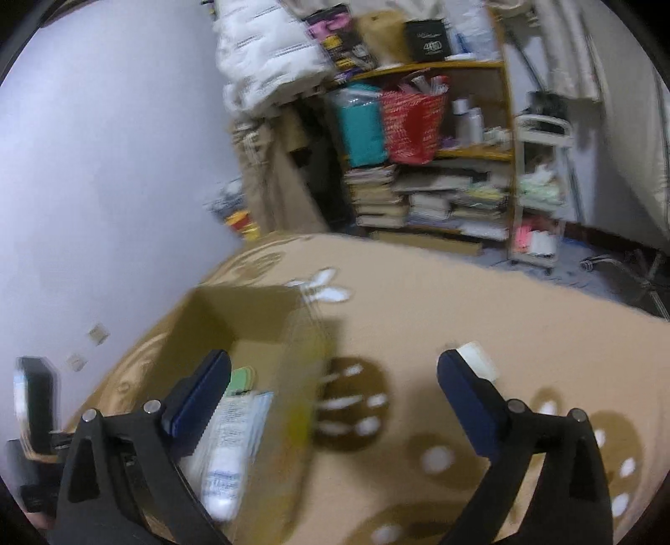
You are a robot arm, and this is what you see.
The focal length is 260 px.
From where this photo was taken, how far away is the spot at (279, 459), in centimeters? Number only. 15
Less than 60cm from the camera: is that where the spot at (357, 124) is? nope
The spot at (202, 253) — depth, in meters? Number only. 1.20
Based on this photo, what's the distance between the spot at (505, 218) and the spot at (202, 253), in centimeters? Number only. 139
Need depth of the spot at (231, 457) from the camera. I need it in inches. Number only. 7
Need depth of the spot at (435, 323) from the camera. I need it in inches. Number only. 11
